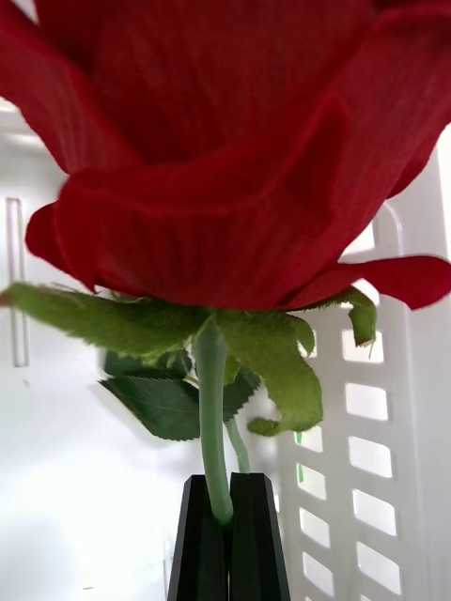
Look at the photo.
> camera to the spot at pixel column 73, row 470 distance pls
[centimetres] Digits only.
16.8
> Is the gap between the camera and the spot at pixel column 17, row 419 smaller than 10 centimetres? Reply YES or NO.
NO
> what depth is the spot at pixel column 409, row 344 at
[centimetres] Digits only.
15.3
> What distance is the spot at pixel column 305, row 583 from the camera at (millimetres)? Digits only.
208
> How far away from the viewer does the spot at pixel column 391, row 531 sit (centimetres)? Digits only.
16.4
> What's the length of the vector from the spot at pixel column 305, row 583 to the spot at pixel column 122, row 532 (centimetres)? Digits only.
11.3
